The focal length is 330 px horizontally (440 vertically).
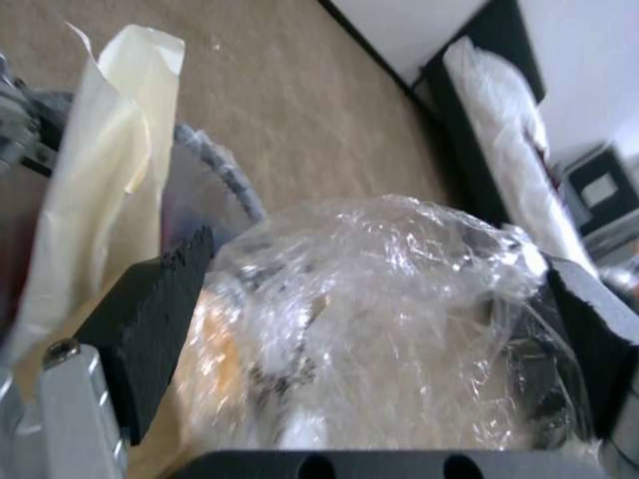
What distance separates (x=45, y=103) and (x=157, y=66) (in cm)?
6.4

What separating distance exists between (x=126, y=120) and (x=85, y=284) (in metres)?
0.091

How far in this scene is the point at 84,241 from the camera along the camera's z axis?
20.6 cm

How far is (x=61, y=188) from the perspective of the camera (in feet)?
0.605

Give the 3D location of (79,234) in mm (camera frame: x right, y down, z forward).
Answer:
(-148, -3, 202)

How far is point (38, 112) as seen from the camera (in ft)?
0.623

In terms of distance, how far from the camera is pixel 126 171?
0.206 metres

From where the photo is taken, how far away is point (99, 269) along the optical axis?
221 mm

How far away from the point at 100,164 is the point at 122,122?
2.3 cm

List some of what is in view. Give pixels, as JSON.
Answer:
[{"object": "crinkled clear bag", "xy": [393, 293]}]

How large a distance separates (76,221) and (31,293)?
45 millimetres

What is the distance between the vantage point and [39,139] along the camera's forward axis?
0.193 m

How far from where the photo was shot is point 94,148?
7.35 inches

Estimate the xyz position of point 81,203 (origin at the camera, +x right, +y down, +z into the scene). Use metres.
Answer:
(-0.142, -0.017, 0.194)

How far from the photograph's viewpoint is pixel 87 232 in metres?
0.205
